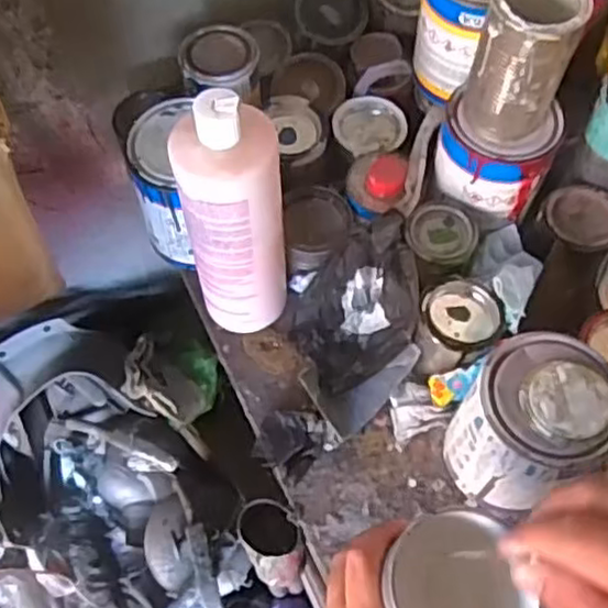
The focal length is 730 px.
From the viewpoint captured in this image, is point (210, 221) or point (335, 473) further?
point (335, 473)

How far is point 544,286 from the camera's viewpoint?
2.318ft

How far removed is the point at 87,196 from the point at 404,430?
1.760 feet

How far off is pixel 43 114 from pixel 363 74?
341 mm

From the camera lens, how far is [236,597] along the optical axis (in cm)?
124.9

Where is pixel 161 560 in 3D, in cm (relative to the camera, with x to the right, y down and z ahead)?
(-18.9, 33.8, 94.3)

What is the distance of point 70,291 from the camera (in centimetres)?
108.6

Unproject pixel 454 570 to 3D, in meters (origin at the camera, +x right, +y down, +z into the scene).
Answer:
(0.094, 0.166, 0.452)

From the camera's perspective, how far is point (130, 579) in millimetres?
1219

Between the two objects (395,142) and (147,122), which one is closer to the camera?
(147,122)

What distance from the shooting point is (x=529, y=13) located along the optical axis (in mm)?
584

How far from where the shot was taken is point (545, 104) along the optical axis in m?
0.625

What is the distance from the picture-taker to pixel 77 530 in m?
1.051

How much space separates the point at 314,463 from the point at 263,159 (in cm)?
26.8

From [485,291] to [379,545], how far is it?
29.1 cm

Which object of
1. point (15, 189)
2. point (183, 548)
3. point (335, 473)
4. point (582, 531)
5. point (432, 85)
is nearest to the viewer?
point (582, 531)

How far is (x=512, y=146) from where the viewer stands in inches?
25.17

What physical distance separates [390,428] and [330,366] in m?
0.077

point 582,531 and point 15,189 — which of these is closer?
point 582,531

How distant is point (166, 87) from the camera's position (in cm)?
80.4

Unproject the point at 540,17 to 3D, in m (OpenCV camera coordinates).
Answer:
(0.183, -0.222, 0.579)

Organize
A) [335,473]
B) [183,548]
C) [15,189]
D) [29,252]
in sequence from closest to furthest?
1. [15,189]
2. [29,252]
3. [335,473]
4. [183,548]
